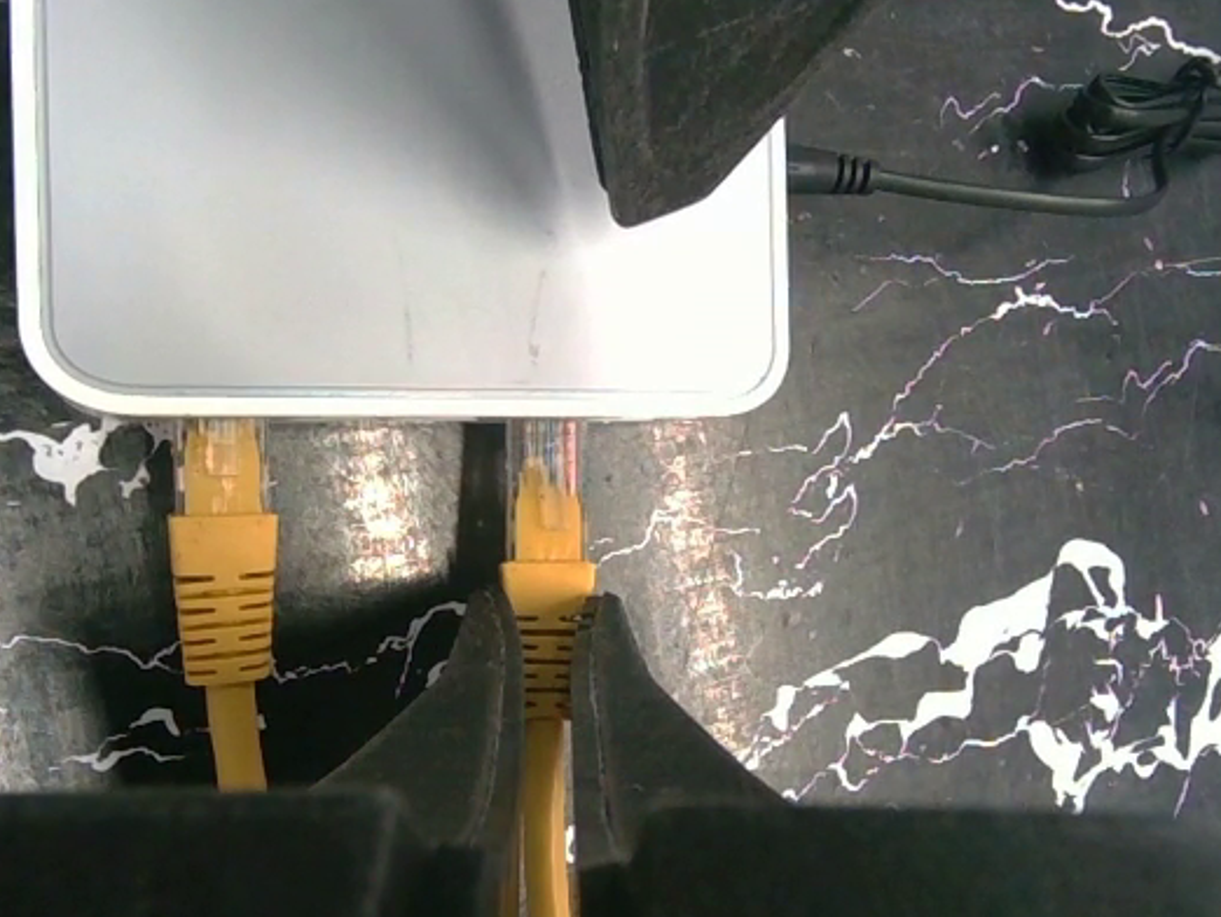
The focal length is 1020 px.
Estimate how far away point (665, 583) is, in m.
0.170
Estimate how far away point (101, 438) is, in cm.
13.6
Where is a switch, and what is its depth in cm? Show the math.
Location: (321, 148)
Edges: (15, 167), (784, 167)
Apparent span = 784 - 15 = 769 px
Real span ≈ 10.1 cm
Depth = focal length · real span / apparent span = 1020 · 10.1 / 769 = 13.4 cm
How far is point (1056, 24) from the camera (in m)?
0.204
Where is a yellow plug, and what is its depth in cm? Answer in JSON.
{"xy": [546, 534], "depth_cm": 14.5}
